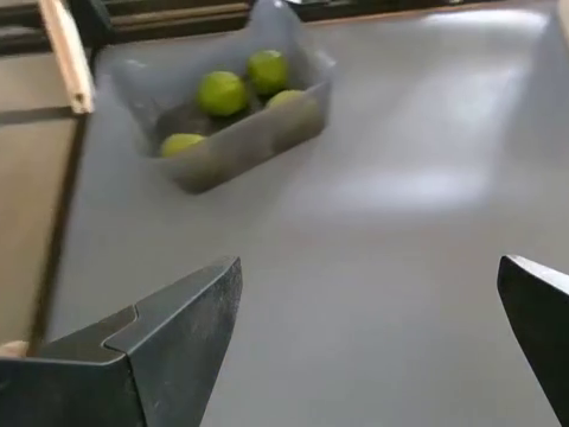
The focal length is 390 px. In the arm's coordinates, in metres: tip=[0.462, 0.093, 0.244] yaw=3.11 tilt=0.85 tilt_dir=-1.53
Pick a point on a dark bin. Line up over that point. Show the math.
Dark bin: pixel (244, 150)
Going straight down, the gripper lands at: (379, 374)
Error right in the image ≈ -0.125 m
Error up in the image ≈ 0.203 m
Image right, in the arm's axes = (cos(yaw), sin(yaw)) = (cos(3.11), sin(3.11)) = (-1.000, 0.032)
Image up, in the arm's axes = (-sin(yaw), cos(yaw)) = (-0.032, -1.000)
Move = error right × image right + error up × image up = -0.125 × (-1.000, 0.032) + 0.203 × (-0.032, -1.000) = (0.119, -0.207) m
Target = tip + move = (0.462, 0.093) + (0.119, -0.207) = (0.581, -0.114) m
Length of the move = √(0.119² + (-0.207)²) = 0.239 m
Lined up before moving (within 0.02 m)? 0.239 ≥ 0.02, so no
